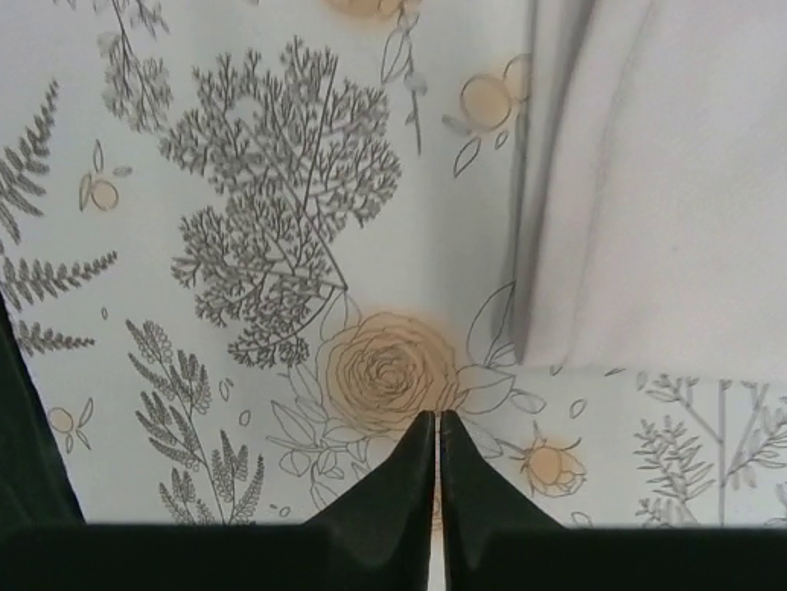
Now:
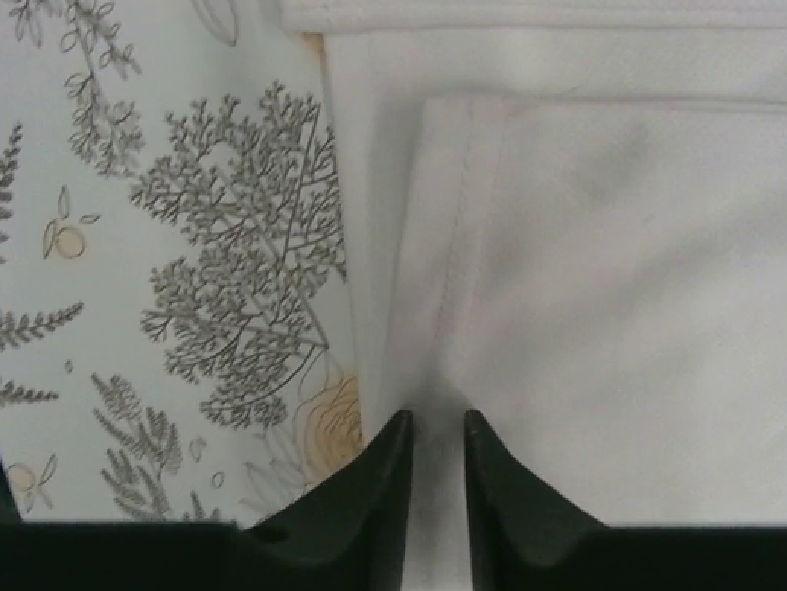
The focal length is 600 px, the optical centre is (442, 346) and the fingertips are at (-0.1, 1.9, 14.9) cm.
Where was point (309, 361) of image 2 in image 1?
[330, 302]
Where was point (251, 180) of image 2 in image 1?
[274, 131]
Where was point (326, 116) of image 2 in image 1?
[343, 69]
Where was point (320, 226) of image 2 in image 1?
[338, 173]
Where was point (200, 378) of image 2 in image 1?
[227, 321]
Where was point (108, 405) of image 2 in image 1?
[142, 350]
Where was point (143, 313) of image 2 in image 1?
[174, 260]
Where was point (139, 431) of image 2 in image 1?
[171, 374]
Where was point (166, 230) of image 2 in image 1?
[195, 181]
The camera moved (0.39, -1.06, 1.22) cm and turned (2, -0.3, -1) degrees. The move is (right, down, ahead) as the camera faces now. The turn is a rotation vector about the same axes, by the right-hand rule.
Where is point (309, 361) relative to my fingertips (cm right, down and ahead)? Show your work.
Match in image 1: (330, 302)
Lens distortion: small
With the camera's turn undone = (330, 302) rotated by (-2, 0.3, 1) degrees = (334, 321)
Shift in y = 321 - 361 = -40 px
Pixels from centre = 321 - 346 = -25 px
Depth = (focal length · move down - pixels from centre · move ahead) / shift = (600 · (-1.06) - (-25) · 1.22) / (-40) = (-636 - (-30.5)) / (-40) = -605.5 / (-40) = 15.1 cm
Right of the camera = (x - centre x) · depth / focal length = (309 - 442) · 15.1 / 600 = -3.3 cm
Down from the camera = (y - centre y) · depth / focal length = (361 - 346) · 15.1 / 600 = 0.4 cm
Offset = (right, down, depth) - fingertips = (-3.3, 0.4, 15.1) - (-0.1, 1.9, 14.9) = (-3.2, -1.5, 0.2) cm
If I closed now, would that point be between the fingertips? maybe
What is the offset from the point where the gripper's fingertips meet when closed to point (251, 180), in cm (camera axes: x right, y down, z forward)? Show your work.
Match in image 1: (274, 131)
Lens distortion: small
With the camera's turn undone = (274, 131) rotated by (-2, 0.3, 1) degrees = (283, 152)
Shift in x = 283 - 251 = 32 px
Pixels from centre = 283 - 442 = -159 px
Depth = (focal length · move right - pixels from centre · move ahead) / shift = (600 · 0.39 - (-159) · 1.22) / 32 = (234 - (-193.98)) / 32 = 427.98 / 32 = 13.4 cm
Right of the camera = (x - centre x) · depth / focal length = (251 - 442) · 13.4 / 600 = -4.3 cm
Down from the camera = (y - centre y) · depth / focal length = (180 - 346) · 13.4 / 600 = -3.7 cm
Offset = (right, down, depth) - fingertips = (-4.3, -3.7, 13.4) - (-0.1, 1.9, 14.9) = (-4.2, -5.6, -1.5) cm
If I closed now, would that point be between the fingertips? no
